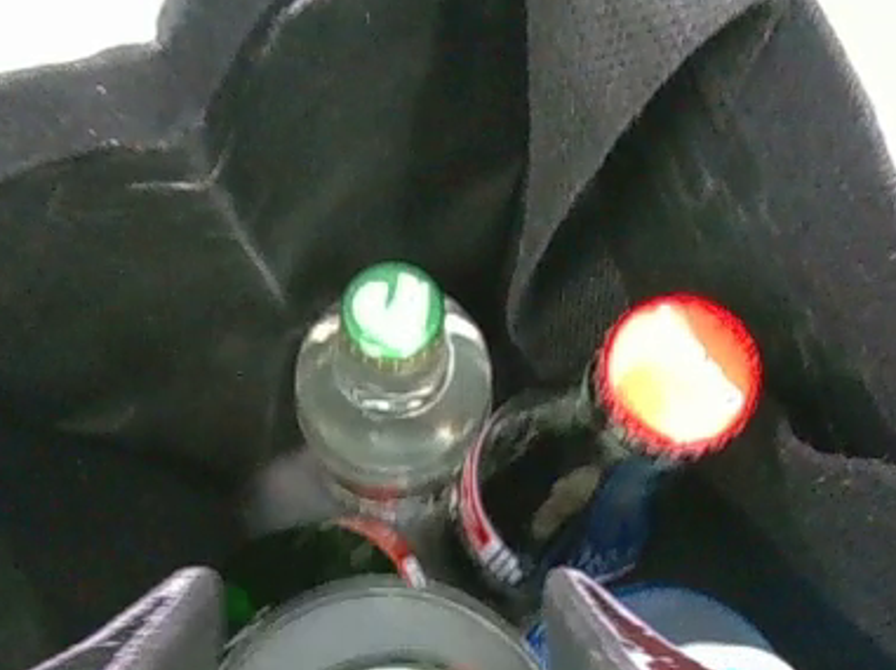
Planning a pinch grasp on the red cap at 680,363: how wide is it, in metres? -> 0.026 metres
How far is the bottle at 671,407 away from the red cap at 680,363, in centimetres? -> 0.8 centimetres or so.
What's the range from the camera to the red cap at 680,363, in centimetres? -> Depth: 15.0 centimetres.
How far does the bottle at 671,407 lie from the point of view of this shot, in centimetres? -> The depth is 14.9 centimetres.
